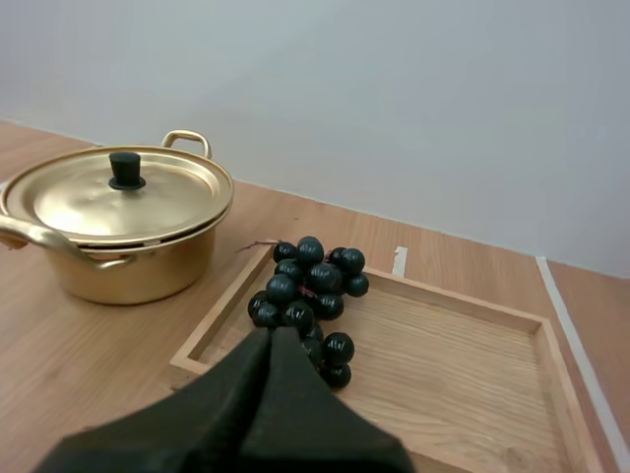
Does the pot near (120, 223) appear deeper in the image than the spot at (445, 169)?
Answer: No.
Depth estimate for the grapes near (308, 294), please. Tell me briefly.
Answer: Roughly 27.5 cm.
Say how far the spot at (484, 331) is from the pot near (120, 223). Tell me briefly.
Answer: Roughly 30.0 cm.
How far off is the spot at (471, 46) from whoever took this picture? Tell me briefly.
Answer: That's 37.1 cm.
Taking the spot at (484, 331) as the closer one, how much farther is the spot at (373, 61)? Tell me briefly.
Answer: The spot at (373, 61) is farther by 8.0 cm.
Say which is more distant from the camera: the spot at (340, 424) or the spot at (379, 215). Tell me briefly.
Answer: The spot at (379, 215) is the farther one.
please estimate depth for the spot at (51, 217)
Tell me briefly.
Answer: The spot at (51, 217) sits about 26.8 cm away.
